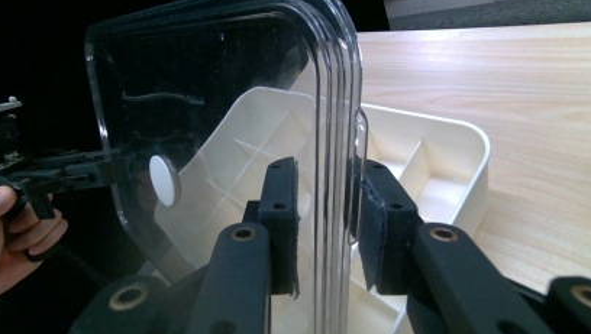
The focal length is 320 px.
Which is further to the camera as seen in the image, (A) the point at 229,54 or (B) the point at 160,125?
(B) the point at 160,125

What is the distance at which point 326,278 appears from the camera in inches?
3.77

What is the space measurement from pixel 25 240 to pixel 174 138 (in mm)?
221

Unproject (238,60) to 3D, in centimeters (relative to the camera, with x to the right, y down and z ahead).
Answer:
(-3.1, -5.8, 16.8)

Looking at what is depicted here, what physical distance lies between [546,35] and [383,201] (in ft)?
1.140

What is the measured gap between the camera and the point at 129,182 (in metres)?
0.327

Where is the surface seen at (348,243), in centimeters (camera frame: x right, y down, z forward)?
(1.6, 2.3, 9.4)

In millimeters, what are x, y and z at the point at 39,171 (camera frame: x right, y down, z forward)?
(-242, 4, 296)

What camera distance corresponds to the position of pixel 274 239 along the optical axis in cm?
7.5

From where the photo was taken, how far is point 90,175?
30.0 cm

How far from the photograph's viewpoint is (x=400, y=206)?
7.7 cm

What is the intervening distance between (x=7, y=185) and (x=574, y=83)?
19.87 inches

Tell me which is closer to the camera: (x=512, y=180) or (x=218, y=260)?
(x=218, y=260)

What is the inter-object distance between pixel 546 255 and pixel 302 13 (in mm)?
239

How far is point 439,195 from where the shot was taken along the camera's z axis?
27.3cm

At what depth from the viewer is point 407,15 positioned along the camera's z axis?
4.995ft

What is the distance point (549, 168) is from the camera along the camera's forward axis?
0.242 m

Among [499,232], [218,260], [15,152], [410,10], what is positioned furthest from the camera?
[410,10]

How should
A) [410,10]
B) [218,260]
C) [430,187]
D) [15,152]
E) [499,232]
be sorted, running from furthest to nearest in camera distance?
1. [410,10]
2. [15,152]
3. [430,187]
4. [499,232]
5. [218,260]

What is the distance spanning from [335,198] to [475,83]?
30.3cm

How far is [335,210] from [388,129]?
8.09 inches

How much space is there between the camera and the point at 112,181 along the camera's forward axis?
30.7 cm

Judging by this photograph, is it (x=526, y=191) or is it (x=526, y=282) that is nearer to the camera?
(x=526, y=282)
